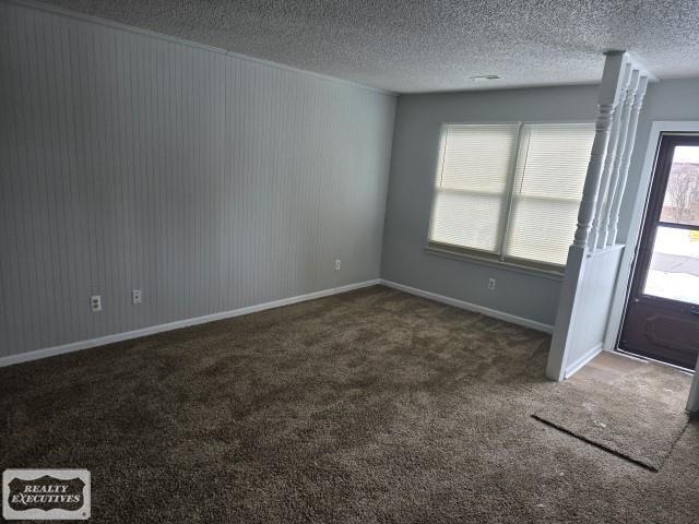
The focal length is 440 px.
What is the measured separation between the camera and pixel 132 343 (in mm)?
3449

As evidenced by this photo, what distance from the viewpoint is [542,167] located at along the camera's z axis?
427 centimetres

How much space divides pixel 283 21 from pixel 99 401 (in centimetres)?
258

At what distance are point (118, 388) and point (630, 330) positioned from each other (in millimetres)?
4186

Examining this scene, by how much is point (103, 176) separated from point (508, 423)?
3235 millimetres

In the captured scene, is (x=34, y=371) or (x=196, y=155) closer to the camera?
(x=34, y=371)

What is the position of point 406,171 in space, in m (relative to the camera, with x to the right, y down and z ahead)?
(0.70, -1.09, 5.35)

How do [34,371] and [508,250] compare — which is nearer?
[34,371]

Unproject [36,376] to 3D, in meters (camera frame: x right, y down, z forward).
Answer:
(-2.02, 0.74, 2.85)

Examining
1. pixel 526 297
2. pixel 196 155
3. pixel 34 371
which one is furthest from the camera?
pixel 526 297

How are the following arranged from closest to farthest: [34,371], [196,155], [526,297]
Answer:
[34,371], [196,155], [526,297]

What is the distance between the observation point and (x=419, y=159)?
521 cm

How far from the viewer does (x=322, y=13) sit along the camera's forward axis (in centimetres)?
257

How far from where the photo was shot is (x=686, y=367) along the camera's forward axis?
147 inches

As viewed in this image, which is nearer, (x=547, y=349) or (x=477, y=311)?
(x=547, y=349)

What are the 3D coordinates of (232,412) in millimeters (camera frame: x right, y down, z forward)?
(-696, 891, 2617)

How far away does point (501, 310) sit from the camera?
185 inches

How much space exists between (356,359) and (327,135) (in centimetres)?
245

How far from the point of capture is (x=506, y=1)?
2.20 m

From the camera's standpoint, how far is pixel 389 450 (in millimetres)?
2375

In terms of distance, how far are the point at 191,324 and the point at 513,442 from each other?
2.75 meters

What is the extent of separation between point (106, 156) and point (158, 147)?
15.4 inches

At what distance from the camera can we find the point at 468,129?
15.6 ft
